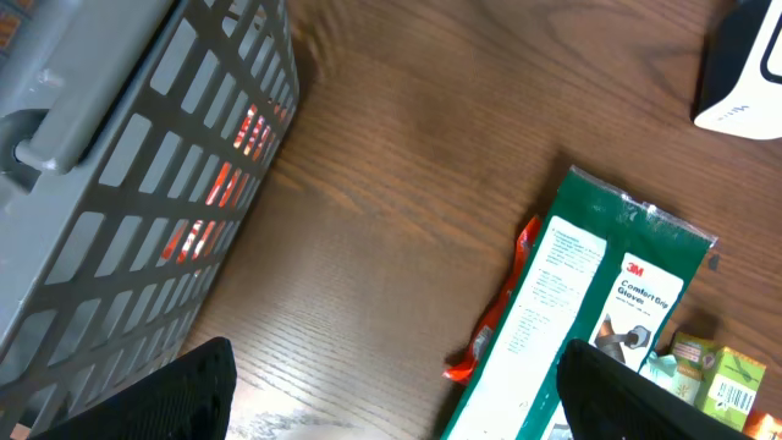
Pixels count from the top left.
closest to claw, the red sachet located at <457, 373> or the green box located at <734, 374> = The red sachet.
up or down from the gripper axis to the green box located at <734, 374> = It's down in the gripper's frame.
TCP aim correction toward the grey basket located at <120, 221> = Left by 10 centimeters, up by 1 centimeter.
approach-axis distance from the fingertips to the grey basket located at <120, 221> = 6 centimeters.
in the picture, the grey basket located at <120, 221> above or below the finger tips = Above.
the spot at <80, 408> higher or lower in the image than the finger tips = Lower.
